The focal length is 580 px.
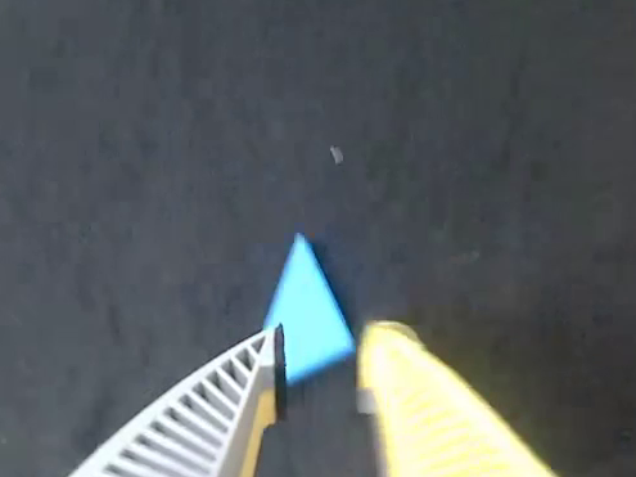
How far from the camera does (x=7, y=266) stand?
19.3cm

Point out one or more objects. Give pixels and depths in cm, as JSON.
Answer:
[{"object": "small light-blue triangle", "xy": [305, 305], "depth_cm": 15.6}]

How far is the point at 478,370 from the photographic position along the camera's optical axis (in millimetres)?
148

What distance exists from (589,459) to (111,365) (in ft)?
0.432

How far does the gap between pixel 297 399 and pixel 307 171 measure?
0.215 ft

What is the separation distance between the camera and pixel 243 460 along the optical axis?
10.0 cm

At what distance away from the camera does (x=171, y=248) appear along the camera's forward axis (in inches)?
7.04

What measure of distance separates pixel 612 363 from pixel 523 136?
0.062m

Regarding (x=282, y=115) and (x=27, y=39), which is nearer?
(x=282, y=115)

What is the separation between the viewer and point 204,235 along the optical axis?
0.581ft

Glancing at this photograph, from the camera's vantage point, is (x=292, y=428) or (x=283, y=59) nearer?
(x=292, y=428)

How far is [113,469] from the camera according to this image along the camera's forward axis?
0.283ft

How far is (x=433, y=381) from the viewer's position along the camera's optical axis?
0.112m

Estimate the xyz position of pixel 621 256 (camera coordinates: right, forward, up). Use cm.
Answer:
(7.5, 14.6, -0.5)

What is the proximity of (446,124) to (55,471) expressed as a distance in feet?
0.498

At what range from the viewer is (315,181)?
17.2 centimetres

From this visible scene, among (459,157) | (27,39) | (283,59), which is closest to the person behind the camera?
(459,157)

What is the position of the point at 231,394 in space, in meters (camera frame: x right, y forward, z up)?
(-0.016, 0.108, -0.029)
